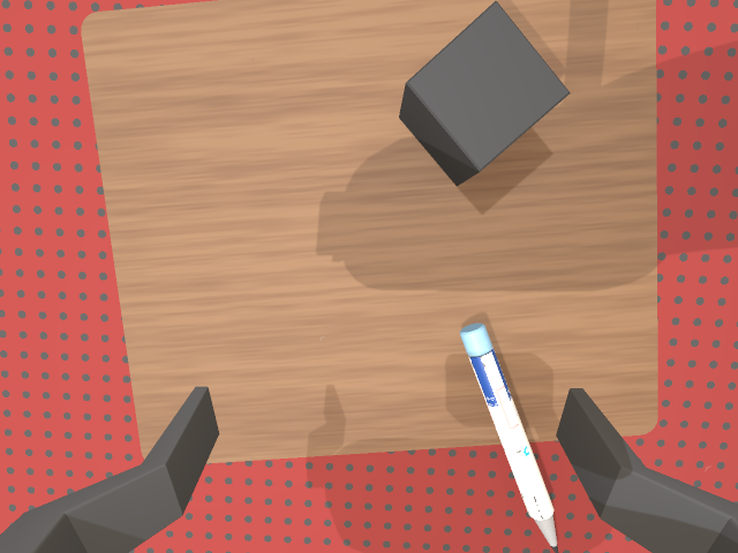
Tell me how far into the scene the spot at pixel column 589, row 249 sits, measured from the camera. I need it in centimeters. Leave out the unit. 21.4
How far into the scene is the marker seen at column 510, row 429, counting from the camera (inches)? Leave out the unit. 8.3
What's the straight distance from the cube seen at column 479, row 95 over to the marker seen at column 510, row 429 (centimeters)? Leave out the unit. 16.9
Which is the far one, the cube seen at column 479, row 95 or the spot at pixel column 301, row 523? spot at pixel column 301, row 523
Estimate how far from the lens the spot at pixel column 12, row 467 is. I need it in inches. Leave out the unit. 9.1
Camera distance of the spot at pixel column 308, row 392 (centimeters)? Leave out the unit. 22.4
